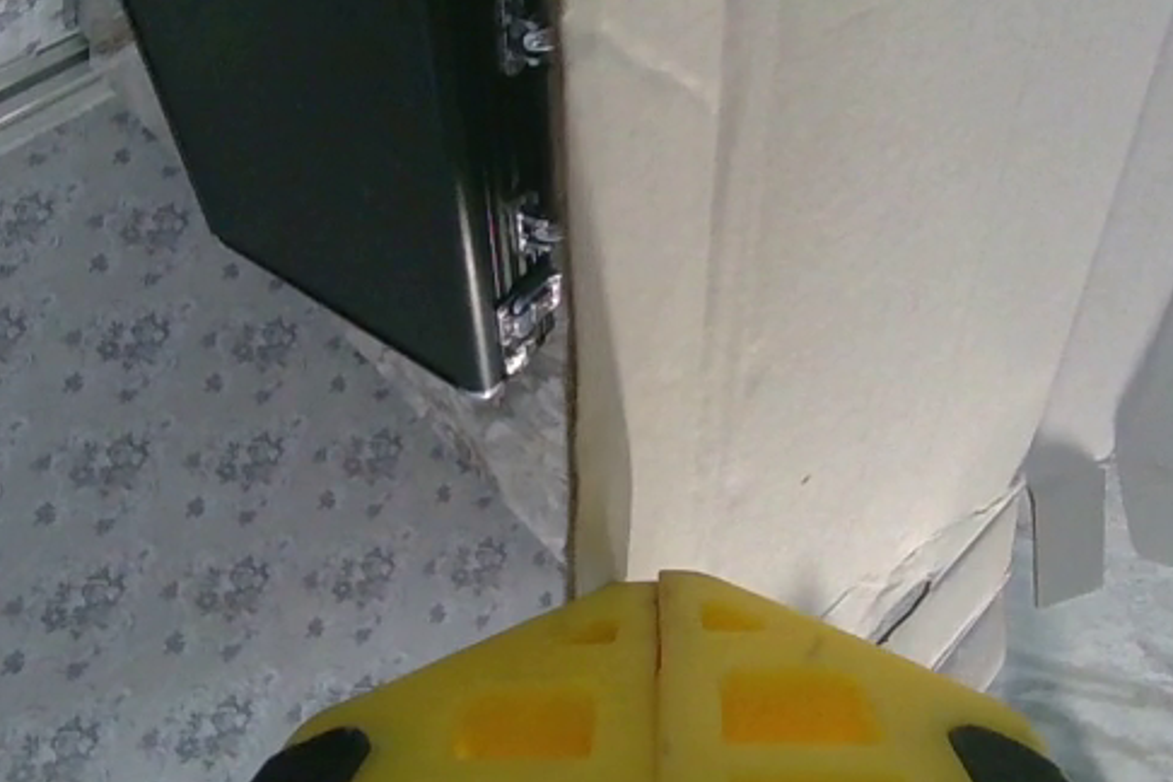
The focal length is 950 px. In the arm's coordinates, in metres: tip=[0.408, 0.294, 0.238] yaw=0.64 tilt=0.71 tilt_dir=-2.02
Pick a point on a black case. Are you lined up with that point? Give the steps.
Black case: at (358, 104)
Going straight down, the gripper lands at: (1132, 5)
Error right in the image ~ -0.247 m
Error up in the image ~ -0.106 m
Image right, in the arm's axes = (cos(yaw), sin(yaw)) = (cos(0.64), sin(0.64)) = (0.802, 0.597)
Image up, in the arm's axes = (-sin(yaw), cos(yaw)) = (-0.597, 0.802)
Move = error right * image right + error up * image up = -0.247 * (0.802, 0.597) + (-0.106) * (-0.597, 0.802) = (-0.135, -0.232) m
New position = tip + move = (0.408, 0.294) + (-0.135, -0.232) = (0.273, 0.062) m
Length of the move = sqrt((-0.135)**2 + (-0.232)**2) = 0.268 m
Lined up (within 0.02 m)? 0.268 >= 0.02, so no
